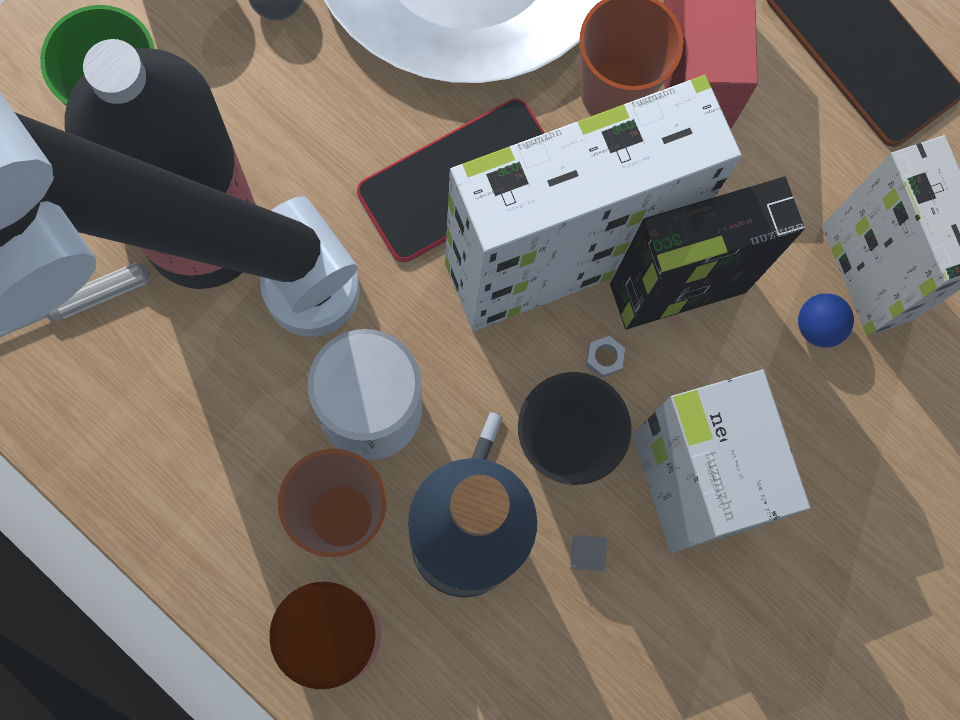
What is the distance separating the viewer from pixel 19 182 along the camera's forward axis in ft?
1.750

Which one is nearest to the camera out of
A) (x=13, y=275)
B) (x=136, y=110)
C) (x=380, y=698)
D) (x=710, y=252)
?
(x=13, y=275)

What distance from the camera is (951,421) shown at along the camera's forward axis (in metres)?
1.053

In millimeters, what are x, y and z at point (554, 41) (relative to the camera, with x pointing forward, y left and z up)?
(1078, -56, 240)

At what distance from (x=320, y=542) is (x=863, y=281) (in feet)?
1.412

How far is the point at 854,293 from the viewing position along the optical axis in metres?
1.057

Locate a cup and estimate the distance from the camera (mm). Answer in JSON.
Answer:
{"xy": [332, 502], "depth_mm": 1021}

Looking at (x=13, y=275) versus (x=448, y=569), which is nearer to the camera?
(x=13, y=275)

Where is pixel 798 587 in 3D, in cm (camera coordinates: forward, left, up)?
(102.5, -22.8, -16.3)

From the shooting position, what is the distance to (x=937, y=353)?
3.486 ft

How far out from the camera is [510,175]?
2.776 ft

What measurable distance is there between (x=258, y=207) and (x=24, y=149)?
31.8 cm

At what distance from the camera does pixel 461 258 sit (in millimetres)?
953

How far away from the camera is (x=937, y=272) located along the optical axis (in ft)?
2.978

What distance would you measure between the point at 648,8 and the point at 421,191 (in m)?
0.211

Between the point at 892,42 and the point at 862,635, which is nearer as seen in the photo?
the point at 862,635

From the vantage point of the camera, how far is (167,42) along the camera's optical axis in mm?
1087

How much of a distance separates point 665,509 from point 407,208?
0.290m
